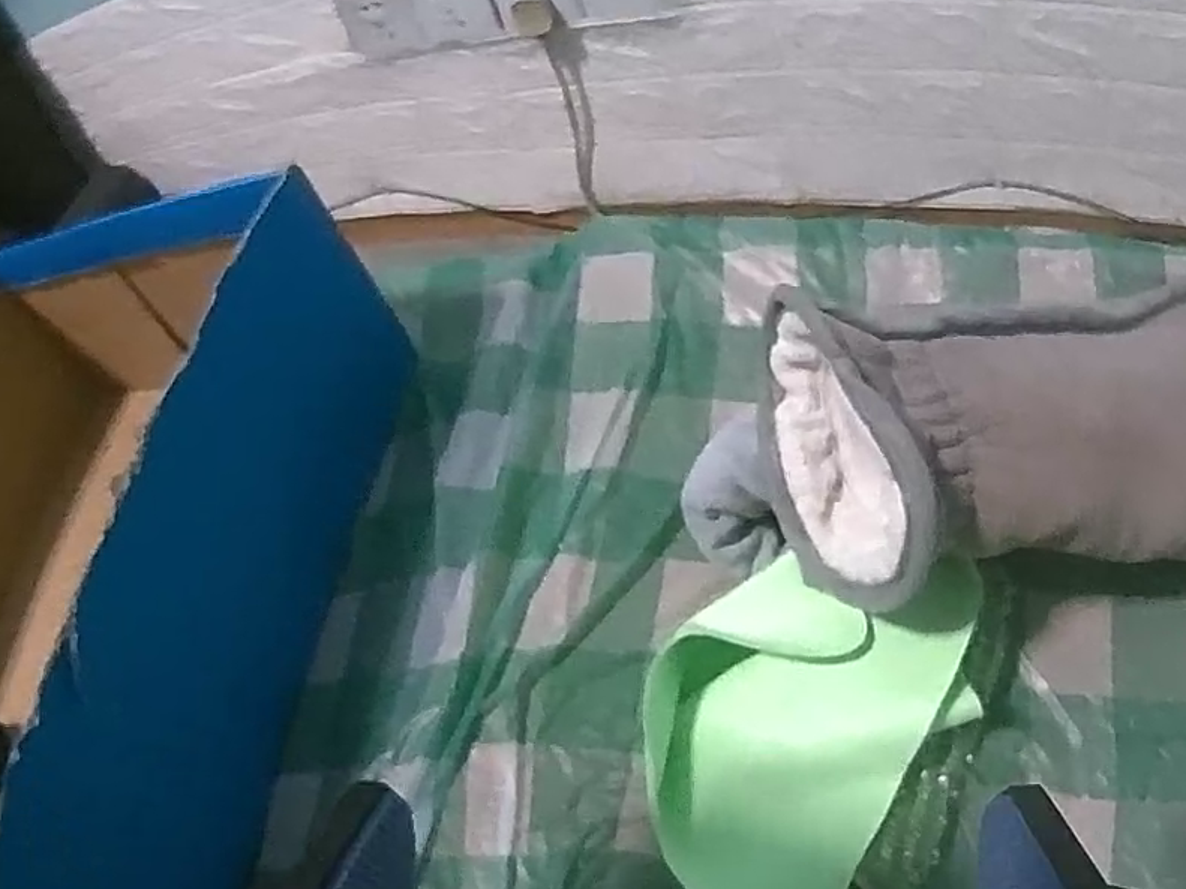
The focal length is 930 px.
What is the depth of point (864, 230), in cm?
34.7
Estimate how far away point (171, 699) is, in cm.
24.1
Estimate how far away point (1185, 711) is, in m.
0.262
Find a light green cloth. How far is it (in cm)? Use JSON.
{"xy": [790, 711], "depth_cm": 25.8}
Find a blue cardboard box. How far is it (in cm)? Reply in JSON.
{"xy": [182, 541], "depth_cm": 24.4}
